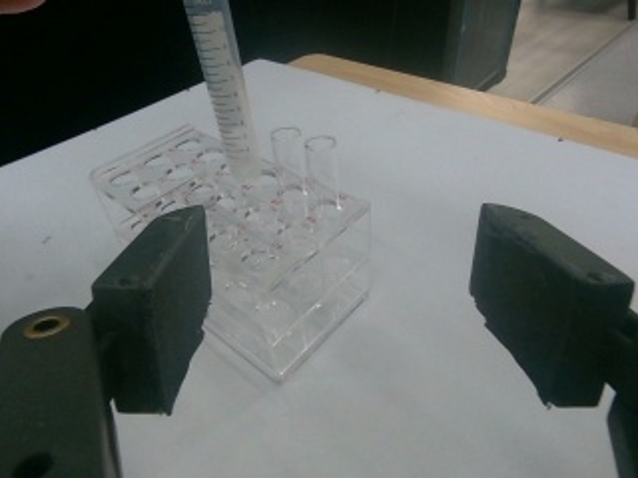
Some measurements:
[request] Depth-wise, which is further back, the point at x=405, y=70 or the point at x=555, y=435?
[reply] The point at x=405, y=70.
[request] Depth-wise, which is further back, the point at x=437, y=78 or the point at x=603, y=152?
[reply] The point at x=437, y=78.
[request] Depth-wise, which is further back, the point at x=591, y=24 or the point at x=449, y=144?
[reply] The point at x=591, y=24.
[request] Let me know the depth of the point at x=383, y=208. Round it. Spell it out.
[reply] Thirteen inches.
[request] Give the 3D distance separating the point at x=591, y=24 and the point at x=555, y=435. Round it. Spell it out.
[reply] One hundred thirty-two inches.
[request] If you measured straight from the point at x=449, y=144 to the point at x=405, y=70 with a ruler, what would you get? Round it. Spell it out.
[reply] Forty-seven inches.
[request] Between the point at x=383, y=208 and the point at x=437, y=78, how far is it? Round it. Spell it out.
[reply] Fifty-three inches.
